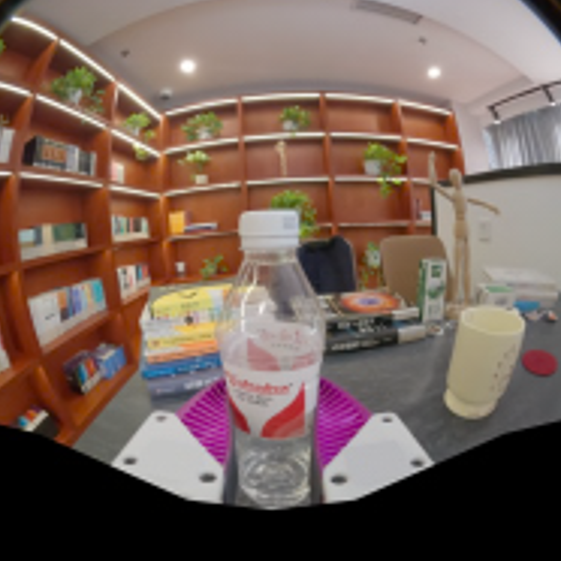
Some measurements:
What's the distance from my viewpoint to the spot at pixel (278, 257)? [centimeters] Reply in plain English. The spot at pixel (278, 257) appears at a camera distance of 11.1cm.
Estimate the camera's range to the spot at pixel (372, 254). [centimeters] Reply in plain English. The range from the camera to the spot at pixel (372, 254) is 228.9cm.
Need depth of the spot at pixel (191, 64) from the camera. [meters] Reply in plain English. Relative to the camera, the spot at pixel (191, 64) sits at a depth of 1.565m.
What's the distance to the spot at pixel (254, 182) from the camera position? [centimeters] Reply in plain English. The estimated depth of the spot at pixel (254, 182) from the camera is 228.6cm.
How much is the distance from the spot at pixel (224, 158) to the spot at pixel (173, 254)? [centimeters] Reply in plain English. The distance from the spot at pixel (224, 158) to the spot at pixel (173, 254) is 109.9cm.
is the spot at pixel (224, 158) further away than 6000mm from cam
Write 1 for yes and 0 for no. 0
